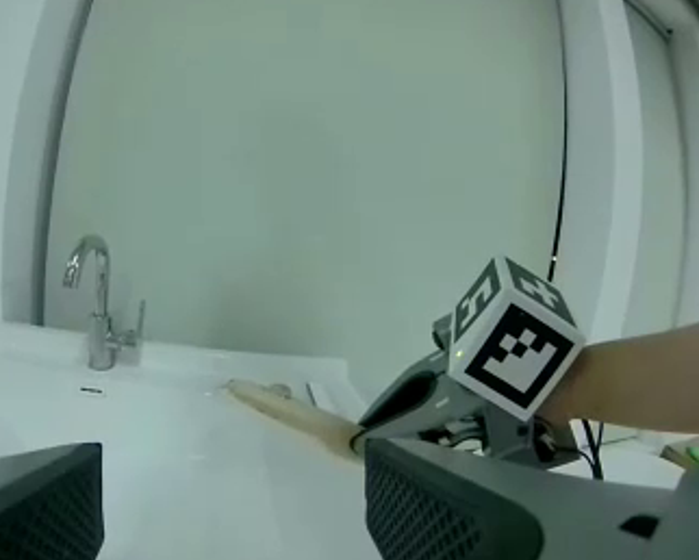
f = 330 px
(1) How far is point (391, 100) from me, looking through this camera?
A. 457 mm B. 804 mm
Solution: B.
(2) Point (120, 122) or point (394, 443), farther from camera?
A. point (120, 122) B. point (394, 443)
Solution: A.
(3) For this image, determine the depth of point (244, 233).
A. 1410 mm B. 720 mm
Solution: B.
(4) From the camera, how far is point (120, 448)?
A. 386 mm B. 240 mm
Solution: A.
